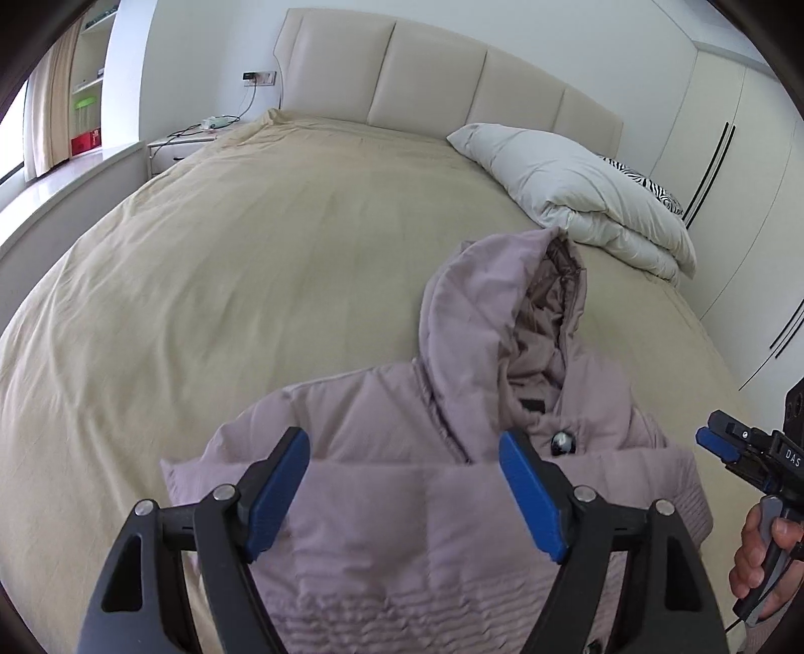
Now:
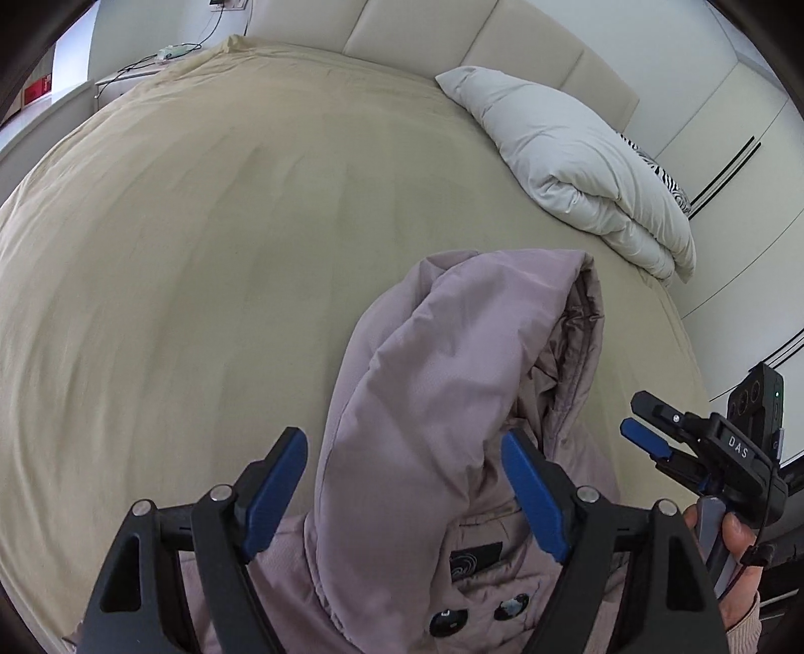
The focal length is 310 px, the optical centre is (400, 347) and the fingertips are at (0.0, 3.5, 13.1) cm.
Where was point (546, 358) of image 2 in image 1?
[552, 302]
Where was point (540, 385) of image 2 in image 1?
[550, 316]
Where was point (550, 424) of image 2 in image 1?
[562, 339]
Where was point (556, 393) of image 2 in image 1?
[562, 319]
